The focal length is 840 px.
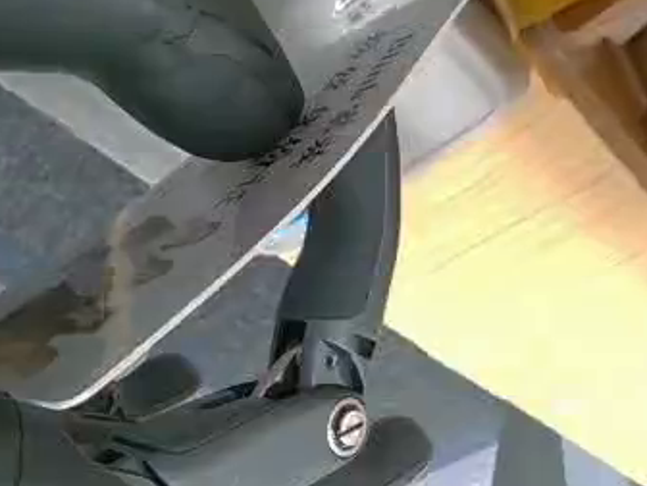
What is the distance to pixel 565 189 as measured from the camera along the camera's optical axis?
24.6 centimetres

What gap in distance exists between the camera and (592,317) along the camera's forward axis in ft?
0.958

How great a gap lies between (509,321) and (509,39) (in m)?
0.139

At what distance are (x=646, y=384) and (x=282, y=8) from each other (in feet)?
0.760

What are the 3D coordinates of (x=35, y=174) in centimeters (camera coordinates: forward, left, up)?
(131.3, 46.1, 11.0)

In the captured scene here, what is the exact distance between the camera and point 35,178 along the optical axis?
1318 mm

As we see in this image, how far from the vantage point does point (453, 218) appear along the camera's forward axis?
0.254 m

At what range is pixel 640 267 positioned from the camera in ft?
0.896

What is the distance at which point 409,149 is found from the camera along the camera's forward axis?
0.188 m

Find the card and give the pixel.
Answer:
(243, 205)

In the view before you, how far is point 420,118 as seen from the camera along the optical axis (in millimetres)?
182

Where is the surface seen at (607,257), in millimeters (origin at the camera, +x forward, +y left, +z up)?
(268, -90, -4)

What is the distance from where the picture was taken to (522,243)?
26.3cm
